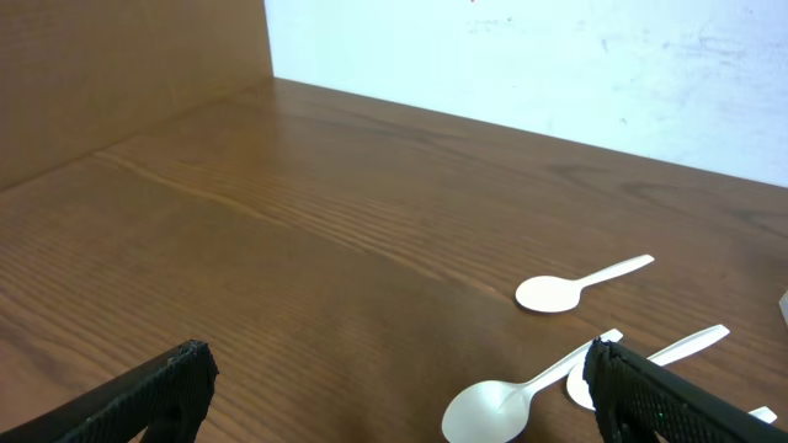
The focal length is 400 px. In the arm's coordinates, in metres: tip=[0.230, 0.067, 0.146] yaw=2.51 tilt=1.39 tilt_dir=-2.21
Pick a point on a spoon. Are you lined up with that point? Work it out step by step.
Spoon: at (485, 416)
Going straight down, the gripper lands: below the image
Offset right in the image ≈ 0.063 m
Offset up in the image ≈ 0.065 m
Image right, in the arm's axes = (cos(yaw), sin(yaw)) = (cos(2.51), sin(2.51)) = (-0.807, 0.590)
Image up, in the arm's axes = (-sin(yaw), cos(yaw)) = (-0.590, -0.807)
Move = offset right · image right + offset up · image up = 0.063 · (-0.807, 0.590) + 0.065 · (-0.590, -0.807) = (-0.089, -0.015) m
Target = tip + move = (0.230, 0.067) + (-0.089, -0.015) = (0.141, 0.052) m
Length of the move = √((-0.089)² + (-0.015)²) = 0.090 m
Lined up (within 0.02 m)? 0.090 ≥ 0.02, so no
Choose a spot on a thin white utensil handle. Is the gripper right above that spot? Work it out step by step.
Thin white utensil handle: at (709, 336)
Going straight down, the gripper lands: below the image
Offset right in the image ≈ 0.250 m
Offset up in the image ≈ 0.136 m
Image right, in the arm's axes = (cos(yaw), sin(yaw)) = (cos(2.51), sin(2.51)) = (-0.807, 0.590)
Image up, in the arm's axes = (-sin(yaw), cos(yaw)) = (-0.590, -0.807)
Move = offset right · image right + offset up · image up = 0.250 · (-0.807, 0.590) + 0.136 · (-0.590, -0.807) = (-0.282, 0.038) m
Target = tip + move = (0.230, 0.067) + (-0.282, 0.038) = (-0.052, 0.105) m
Length of the move = √((-0.282)² + 0.038²) = 0.285 m
Lined up (within 0.02 m)? 0.285 ≥ 0.02, so no
